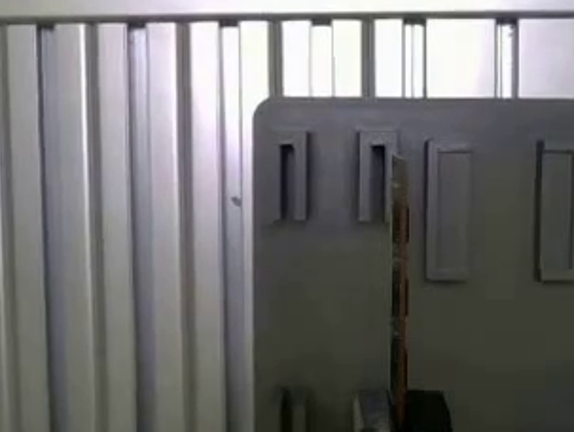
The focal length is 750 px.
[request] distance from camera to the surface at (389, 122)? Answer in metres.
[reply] 0.310 m
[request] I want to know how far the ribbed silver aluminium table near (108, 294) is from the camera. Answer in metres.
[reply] 0.337 m
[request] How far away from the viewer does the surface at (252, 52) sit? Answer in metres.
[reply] 0.321 m
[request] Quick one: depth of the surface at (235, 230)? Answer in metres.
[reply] 0.330 m
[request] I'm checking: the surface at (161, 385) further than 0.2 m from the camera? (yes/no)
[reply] Yes
